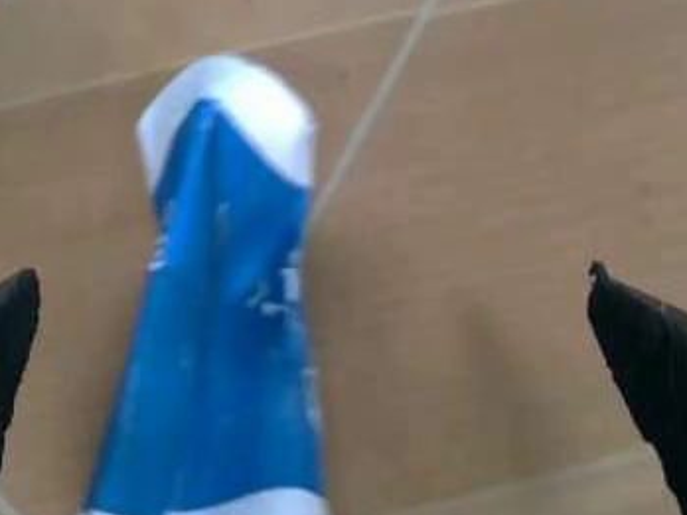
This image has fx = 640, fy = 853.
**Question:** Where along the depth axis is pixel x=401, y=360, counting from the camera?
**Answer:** I'd say 0.220 m.

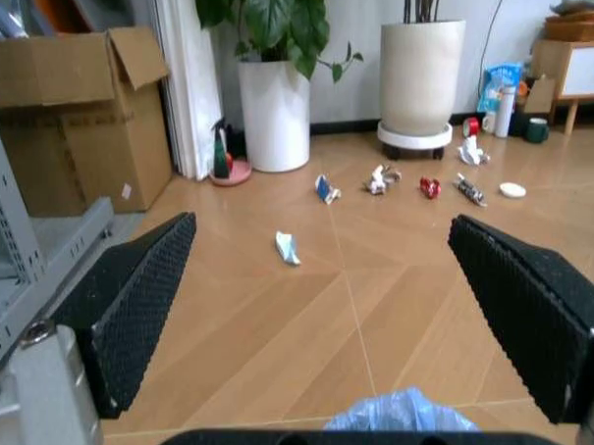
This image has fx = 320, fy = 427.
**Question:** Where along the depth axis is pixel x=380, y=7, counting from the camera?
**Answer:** I'd say 1.887 m.

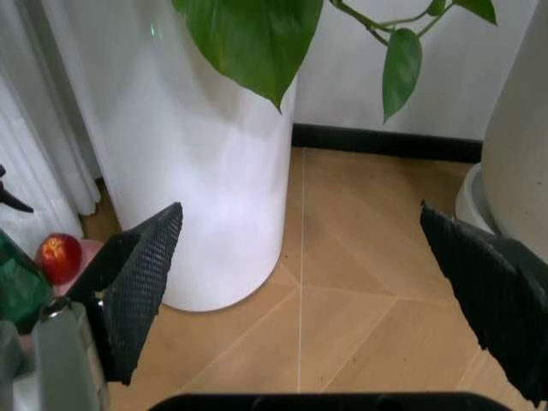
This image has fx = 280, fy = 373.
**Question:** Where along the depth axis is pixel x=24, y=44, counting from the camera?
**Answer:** I'd say 0.452 m.

